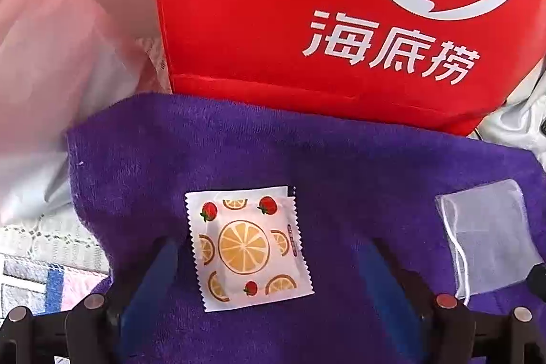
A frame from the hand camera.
How wide is the fruit-print sachet at pixel [246, 241] from the gripper's point of view?
A: 19 mm
B: 33 mm
C: 58 mm
C
What's the depth to the fruit-print sachet at pixel [246, 241]?
A: 152 mm
B: 79 mm
A
